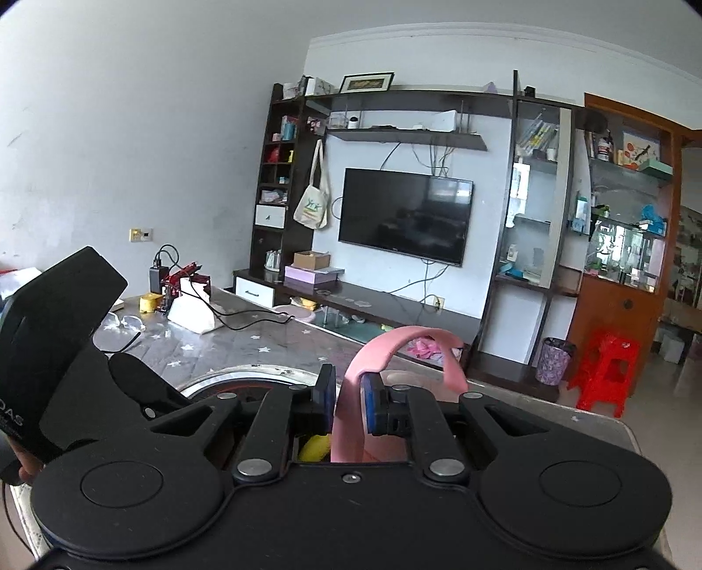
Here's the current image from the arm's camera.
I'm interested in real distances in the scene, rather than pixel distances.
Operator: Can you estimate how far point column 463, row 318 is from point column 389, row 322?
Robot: They're about 0.60 m apart.
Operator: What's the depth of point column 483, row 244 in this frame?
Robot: Close to 2.27 m.
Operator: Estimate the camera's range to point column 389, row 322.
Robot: That's 2.18 m.
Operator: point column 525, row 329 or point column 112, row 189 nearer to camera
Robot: Point column 112, row 189 sits closer.
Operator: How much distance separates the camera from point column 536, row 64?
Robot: Close to 1.77 m.
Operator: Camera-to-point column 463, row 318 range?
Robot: 2.35 m, roughly.
